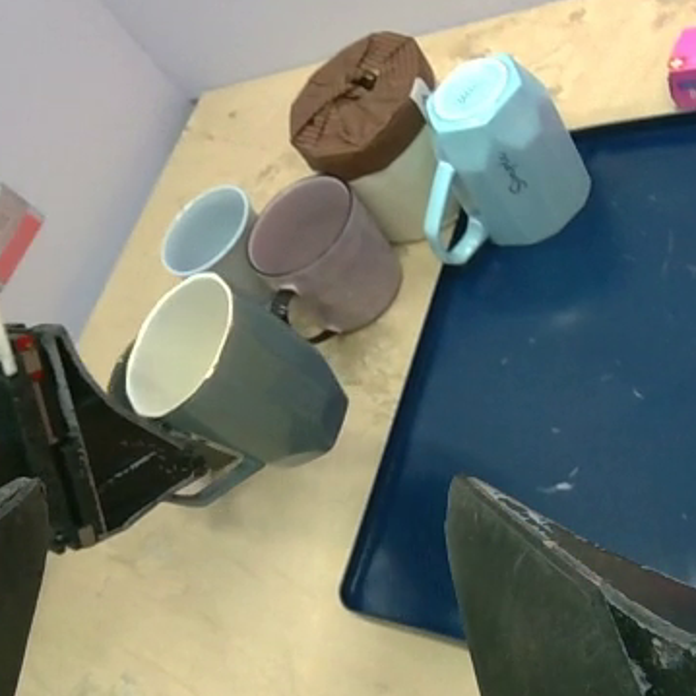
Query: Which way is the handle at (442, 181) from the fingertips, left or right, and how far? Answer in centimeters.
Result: right 12.6
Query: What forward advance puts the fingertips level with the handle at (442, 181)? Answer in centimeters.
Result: 34.5
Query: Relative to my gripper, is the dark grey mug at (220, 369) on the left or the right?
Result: left
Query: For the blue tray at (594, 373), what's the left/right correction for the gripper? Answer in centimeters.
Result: right 20.7
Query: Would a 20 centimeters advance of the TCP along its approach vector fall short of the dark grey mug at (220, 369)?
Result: nope
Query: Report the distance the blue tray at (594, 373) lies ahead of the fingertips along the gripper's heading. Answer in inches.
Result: 8.8
